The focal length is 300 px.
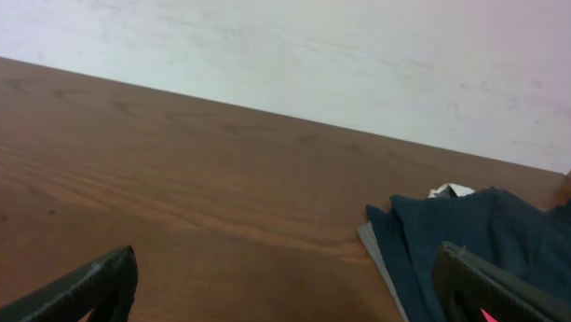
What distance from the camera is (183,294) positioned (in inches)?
10.15

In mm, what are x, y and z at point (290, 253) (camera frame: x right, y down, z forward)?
(5, 97, 319)

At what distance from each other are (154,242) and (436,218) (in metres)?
0.318

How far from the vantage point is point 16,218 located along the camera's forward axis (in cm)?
29.0

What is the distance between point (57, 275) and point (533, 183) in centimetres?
72.8

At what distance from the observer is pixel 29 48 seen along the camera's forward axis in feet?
1.953

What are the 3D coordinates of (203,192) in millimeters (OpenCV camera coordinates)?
(-102, 39, 375)

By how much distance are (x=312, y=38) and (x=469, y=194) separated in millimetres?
357

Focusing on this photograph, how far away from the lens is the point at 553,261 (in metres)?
0.299

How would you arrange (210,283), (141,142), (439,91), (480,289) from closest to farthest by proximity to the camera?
(480,289)
(210,283)
(141,142)
(439,91)

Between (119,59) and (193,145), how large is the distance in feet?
0.938

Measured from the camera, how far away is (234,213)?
1.162 ft

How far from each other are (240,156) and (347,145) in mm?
210

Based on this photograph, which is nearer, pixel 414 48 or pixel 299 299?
pixel 299 299

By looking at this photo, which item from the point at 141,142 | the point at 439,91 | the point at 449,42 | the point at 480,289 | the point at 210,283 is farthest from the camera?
the point at 439,91

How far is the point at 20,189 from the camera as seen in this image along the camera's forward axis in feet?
1.060

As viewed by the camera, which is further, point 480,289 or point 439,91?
point 439,91

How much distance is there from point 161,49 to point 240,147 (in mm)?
270

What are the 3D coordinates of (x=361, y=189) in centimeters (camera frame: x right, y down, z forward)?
(11.2, 4.1, 44.5)

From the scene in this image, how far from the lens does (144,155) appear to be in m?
0.417

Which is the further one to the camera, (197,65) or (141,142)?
(197,65)

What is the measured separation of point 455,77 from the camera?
1.809ft

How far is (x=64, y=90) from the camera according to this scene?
0.539 m
